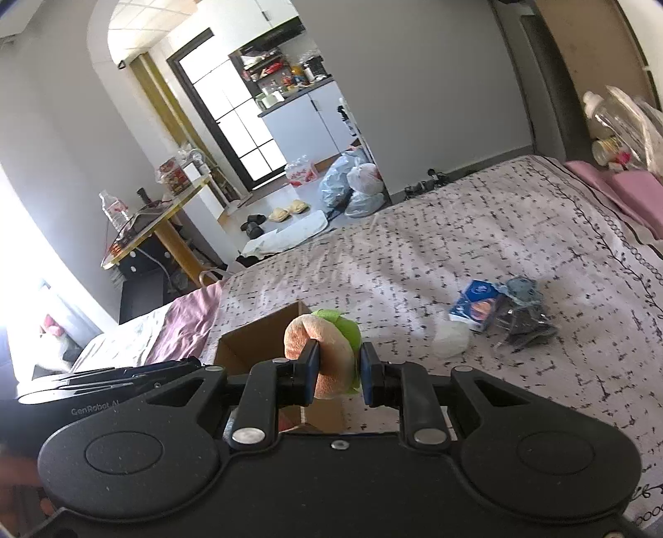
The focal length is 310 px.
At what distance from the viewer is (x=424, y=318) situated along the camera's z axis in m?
0.427

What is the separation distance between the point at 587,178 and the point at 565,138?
0.560 ft

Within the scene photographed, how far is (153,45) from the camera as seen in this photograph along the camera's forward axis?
7.269 ft

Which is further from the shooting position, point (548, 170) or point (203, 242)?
point (203, 242)

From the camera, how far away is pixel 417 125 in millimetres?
1411

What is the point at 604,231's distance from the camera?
34.5 cm

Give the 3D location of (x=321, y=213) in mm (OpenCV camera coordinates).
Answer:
(-117, -392, 1981)

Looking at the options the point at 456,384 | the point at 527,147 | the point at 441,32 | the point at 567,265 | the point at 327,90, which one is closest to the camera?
the point at 456,384

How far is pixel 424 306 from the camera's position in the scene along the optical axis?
1.455ft

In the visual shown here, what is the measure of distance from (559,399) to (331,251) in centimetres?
54.6

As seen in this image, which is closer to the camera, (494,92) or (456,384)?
(456,384)

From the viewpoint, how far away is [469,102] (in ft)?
4.286

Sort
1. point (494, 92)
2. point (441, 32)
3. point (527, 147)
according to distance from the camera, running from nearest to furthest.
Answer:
point (441, 32)
point (494, 92)
point (527, 147)

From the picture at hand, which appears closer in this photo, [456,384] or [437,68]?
[456,384]

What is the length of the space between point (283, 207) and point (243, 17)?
1.830 meters

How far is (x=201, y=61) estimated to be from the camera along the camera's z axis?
96.50 inches

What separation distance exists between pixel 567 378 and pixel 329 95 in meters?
2.653

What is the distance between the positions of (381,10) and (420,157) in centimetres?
80.9

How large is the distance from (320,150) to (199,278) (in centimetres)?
190.2

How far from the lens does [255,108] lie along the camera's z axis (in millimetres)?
2807

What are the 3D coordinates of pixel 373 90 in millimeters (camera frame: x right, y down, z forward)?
(161, -888, 1311)

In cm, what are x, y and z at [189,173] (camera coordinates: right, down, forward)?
(-148.8, -99.6, 269.5)

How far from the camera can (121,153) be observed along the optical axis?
1.421 meters
